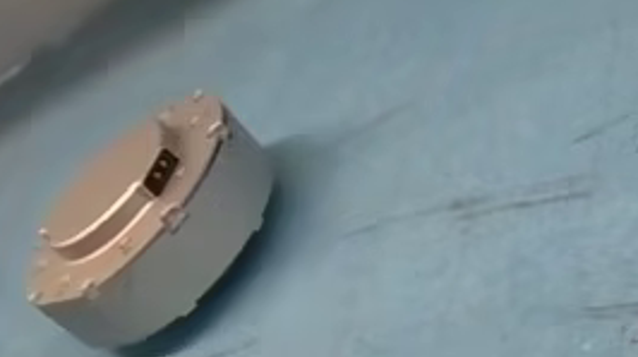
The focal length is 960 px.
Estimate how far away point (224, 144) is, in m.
0.302
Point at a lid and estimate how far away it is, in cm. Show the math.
Pixel: (128, 183)
Edge pixels: (60, 324), (240, 124)
Size in pixels = √((240 - 60)² + (324 - 124)²) = 269 px
Actual size ≈ 8.8 cm
Depth = focal length × actual size / size in pixels = 960 × 8.8 / 269 = 31.4 cm
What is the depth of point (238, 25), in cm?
47.0
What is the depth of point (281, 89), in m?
0.389
